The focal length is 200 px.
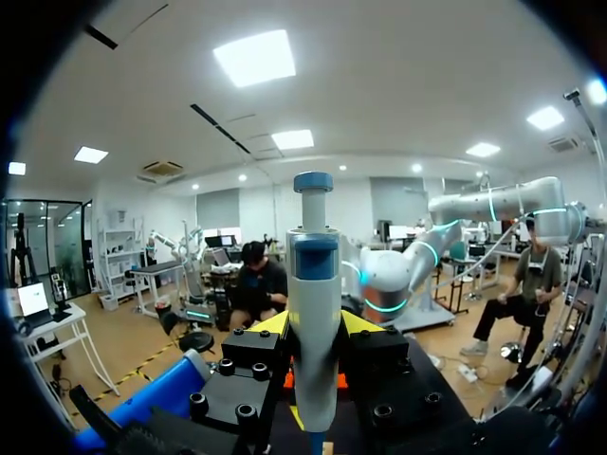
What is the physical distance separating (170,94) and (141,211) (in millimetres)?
3626

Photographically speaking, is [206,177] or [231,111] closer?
[231,111]

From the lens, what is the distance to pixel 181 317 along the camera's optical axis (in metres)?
2.225

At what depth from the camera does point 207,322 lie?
2245mm

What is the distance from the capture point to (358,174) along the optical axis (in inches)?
199.82

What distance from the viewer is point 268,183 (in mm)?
5374

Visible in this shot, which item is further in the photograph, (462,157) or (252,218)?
(252,218)

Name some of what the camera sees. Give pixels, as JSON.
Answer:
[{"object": "pipette", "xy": [315, 314]}]

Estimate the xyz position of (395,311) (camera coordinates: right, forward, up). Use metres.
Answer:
(0.179, 0.396, -0.163)

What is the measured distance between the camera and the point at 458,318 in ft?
6.216

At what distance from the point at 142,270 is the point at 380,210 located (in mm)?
5584

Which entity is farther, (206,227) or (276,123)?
(206,227)

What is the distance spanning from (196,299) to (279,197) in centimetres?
368.1

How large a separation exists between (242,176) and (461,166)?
547.1 centimetres

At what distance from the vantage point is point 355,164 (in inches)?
165.02

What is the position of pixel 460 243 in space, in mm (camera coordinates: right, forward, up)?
(1869, 2066, -72)

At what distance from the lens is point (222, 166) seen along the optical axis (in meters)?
3.683

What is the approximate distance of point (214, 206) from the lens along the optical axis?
555.3 cm
